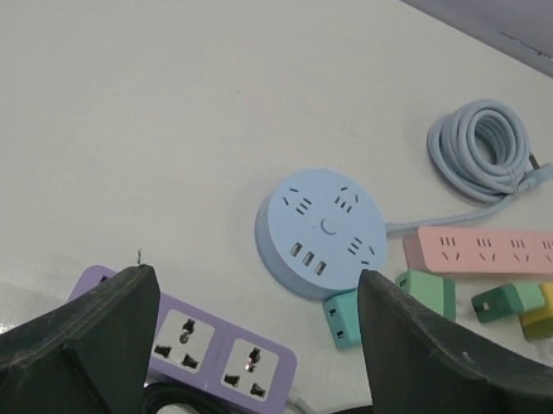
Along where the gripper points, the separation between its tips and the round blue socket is 0.16 meters.
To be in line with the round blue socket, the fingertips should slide 0.04 meters to the right.
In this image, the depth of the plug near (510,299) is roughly 0.42 meters.
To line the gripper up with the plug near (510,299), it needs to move 0.21 meters to the right.
